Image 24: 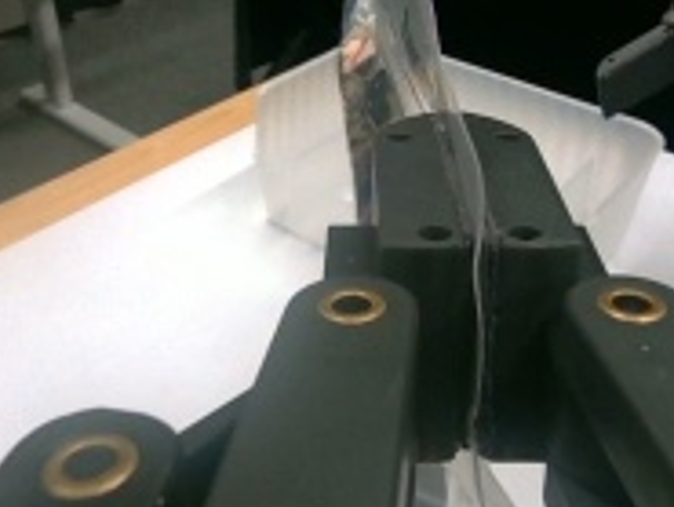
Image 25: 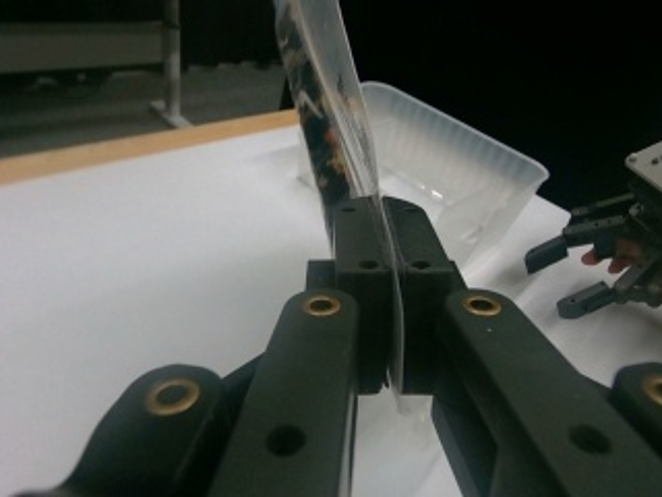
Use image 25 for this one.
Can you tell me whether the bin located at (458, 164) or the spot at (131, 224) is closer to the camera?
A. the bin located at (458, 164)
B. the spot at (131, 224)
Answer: B
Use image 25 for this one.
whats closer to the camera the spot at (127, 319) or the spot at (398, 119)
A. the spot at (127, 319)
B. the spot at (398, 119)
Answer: A
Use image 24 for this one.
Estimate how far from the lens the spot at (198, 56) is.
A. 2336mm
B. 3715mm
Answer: A
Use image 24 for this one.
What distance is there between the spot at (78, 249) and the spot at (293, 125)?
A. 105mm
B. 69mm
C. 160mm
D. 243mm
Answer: C
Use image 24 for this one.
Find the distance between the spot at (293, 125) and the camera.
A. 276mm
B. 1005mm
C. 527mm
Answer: C
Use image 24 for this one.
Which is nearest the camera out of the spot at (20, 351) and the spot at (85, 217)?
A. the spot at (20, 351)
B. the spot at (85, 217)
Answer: A
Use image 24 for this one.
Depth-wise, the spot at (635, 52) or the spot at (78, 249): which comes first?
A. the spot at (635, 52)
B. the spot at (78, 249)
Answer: A
